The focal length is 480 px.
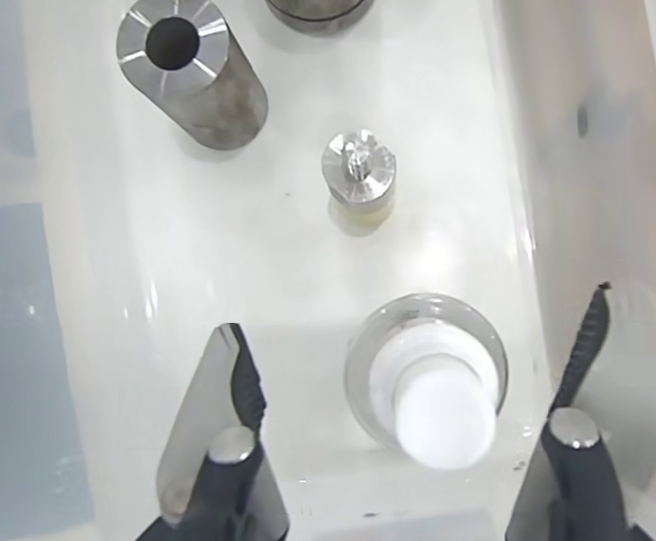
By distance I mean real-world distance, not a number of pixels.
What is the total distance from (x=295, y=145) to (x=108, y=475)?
16.5 centimetres

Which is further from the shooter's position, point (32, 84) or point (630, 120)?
point (32, 84)

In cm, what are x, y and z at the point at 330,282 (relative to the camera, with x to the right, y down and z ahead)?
(0.0, 0.5, 21.1)

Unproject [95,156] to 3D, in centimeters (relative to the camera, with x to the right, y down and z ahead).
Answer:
(-9.9, -4.8, 22.8)

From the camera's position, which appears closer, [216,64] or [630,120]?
[630,120]

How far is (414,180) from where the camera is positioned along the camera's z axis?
0.682 feet

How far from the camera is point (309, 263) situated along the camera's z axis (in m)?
0.213

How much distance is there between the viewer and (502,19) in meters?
0.204

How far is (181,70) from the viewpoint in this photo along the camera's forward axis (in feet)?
0.566

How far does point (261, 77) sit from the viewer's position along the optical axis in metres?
0.221

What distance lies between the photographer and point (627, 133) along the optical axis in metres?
0.121

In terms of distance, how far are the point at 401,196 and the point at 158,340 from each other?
12.1cm

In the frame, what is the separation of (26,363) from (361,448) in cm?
14.8

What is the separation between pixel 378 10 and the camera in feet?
0.707

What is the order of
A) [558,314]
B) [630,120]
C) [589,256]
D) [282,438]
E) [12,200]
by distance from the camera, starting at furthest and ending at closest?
[12,200] > [282,438] > [558,314] > [589,256] > [630,120]

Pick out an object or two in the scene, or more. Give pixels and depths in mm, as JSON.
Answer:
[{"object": "slotted steel bushing", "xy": [193, 67], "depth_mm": 172}]

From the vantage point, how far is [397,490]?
19.7 centimetres

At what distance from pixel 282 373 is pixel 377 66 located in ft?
0.457
